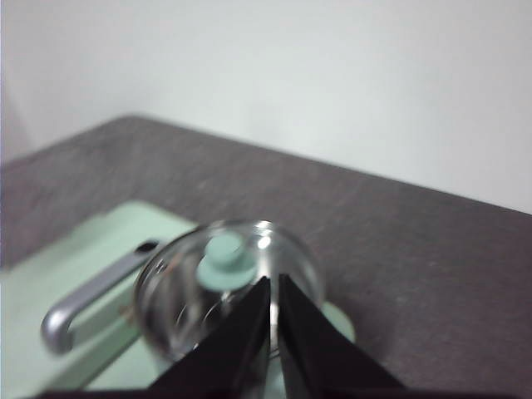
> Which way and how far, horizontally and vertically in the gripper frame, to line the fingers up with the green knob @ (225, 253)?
Left 37 millimetres / down 73 millimetres.
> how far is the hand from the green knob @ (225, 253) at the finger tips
171 millimetres.
